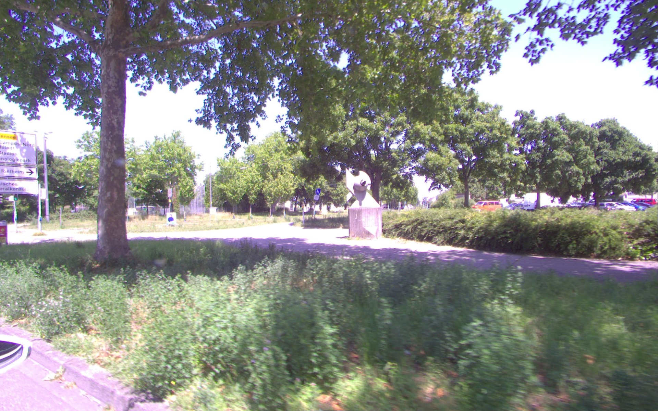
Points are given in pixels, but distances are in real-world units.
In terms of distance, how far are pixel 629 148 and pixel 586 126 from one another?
567 cm

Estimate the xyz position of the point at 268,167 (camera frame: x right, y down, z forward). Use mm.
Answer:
(-11386, -8002, 62724)

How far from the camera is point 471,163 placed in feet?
94.5

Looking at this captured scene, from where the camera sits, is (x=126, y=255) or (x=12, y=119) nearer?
(x=126, y=255)

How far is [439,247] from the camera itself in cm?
1207

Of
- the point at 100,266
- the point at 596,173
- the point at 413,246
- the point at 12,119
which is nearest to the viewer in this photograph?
the point at 100,266

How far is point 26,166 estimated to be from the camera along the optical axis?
1470 centimetres

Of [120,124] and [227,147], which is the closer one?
[120,124]

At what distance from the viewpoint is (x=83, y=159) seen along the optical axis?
184 ft

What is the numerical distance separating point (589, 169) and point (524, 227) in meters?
24.7

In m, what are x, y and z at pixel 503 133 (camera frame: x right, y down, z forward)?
(13.49, -5.80, 26.02)

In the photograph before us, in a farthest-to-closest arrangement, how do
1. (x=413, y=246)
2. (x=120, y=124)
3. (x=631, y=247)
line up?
(x=413, y=246)
(x=631, y=247)
(x=120, y=124)

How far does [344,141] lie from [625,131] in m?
29.6

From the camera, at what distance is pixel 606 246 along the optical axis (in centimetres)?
889

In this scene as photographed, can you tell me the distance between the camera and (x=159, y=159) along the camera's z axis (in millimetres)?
54237

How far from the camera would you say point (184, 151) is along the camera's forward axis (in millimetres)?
52630

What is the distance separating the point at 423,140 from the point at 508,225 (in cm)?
1168

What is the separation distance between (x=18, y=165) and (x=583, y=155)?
124ft

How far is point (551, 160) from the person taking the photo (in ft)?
94.0

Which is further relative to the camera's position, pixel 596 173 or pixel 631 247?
pixel 596 173

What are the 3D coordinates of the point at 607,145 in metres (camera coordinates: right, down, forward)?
(26.80, -6.16, 32.46)

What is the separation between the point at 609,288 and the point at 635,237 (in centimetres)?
504

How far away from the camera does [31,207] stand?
55015 mm
